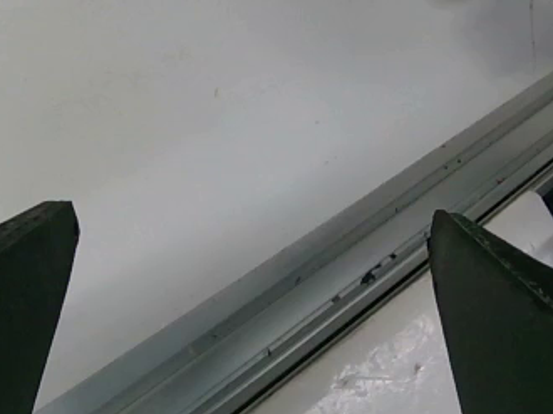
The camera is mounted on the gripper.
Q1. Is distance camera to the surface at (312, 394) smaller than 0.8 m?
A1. yep

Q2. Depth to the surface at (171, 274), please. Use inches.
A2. That's 15.5 in.

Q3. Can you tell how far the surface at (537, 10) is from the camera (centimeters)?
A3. I'd say 55.7 cm.

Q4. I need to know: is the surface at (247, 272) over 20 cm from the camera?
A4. yep

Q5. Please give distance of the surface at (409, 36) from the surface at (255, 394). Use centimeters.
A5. About 28.3 cm, straight-line.

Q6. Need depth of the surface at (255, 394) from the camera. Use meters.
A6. Somewhere near 0.415 m.

